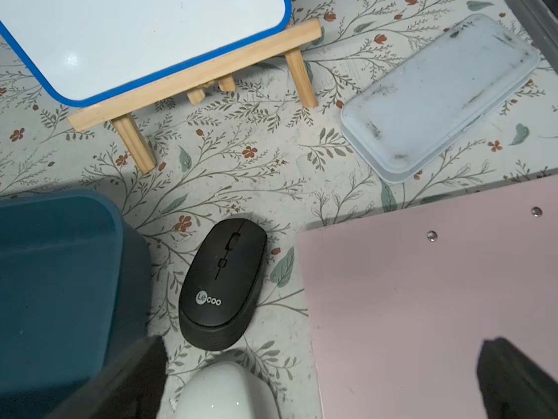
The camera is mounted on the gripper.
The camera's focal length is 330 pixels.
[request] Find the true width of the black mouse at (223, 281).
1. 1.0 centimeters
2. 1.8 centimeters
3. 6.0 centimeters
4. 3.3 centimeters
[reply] 3
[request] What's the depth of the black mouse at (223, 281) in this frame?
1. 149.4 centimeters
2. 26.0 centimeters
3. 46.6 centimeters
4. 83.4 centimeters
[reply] 2
